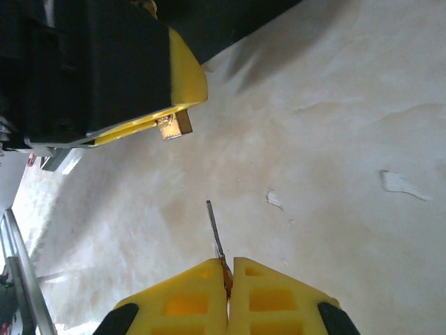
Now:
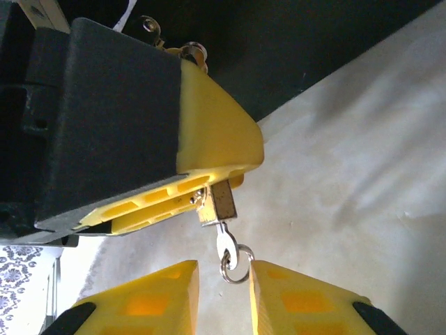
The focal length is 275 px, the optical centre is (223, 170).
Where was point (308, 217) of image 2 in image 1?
[243, 120]
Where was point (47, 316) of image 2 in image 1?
[8, 258]
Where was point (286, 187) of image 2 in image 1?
[228, 103]
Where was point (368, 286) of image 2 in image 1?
[277, 153]
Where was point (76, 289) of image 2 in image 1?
[39, 228]
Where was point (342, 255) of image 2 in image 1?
[263, 139]
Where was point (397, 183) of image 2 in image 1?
[297, 89]
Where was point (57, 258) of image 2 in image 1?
[7, 209]
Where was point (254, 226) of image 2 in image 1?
[205, 134]
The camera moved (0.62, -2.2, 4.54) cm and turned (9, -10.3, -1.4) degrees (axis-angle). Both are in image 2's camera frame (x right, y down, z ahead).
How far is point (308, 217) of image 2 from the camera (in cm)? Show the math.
In image 1: (243, 120)
Lens distortion: small
With the camera's turn undone = (243, 120) rotated by (-9, 10.3, 1.4) degrees = (294, 164)
Shift in y = 164 - 217 = -53 px
Pixels from centre = 164 - 170 = -6 px
Depth = (focal length * move down - pixels from centre * move ahead) / shift = (275 * (-2.2) - (-6) * 4.54) / (-53) = (-605 - (-27.24)) / (-53) = -577.76 / (-53) = 10.9 cm
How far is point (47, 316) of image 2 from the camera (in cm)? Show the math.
In image 1: (8, 258)
Lens distortion: small
With the camera's turn undone = (8, 258) rotated by (-9, 10.3, 1.4) degrees = (66, 290)
Shift in y = 290 - 316 = -26 px
Pixels from centre = 290 - 170 = 120 px
Depth = (focal length * move down - pixels from centre * move ahead) / shift = (275 * (-2.2) - 120 * 4.54) / (-26) = (-605 - 544.8) / (-26) = -1149.8 / (-26) = 44.2 cm
